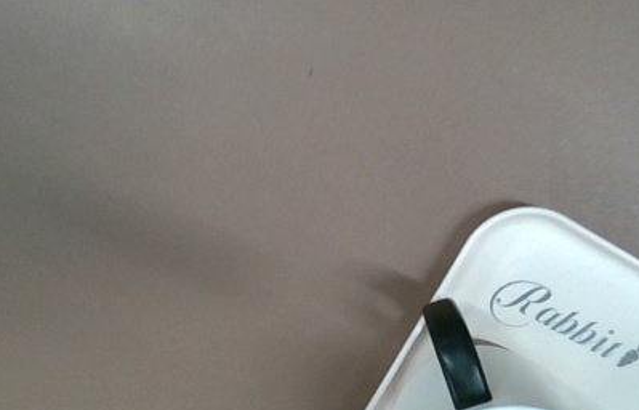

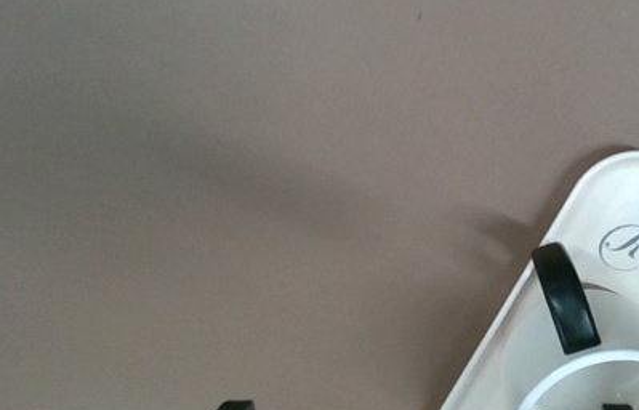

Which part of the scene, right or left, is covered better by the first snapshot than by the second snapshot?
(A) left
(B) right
(B)
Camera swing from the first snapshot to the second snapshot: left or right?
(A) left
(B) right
(A)
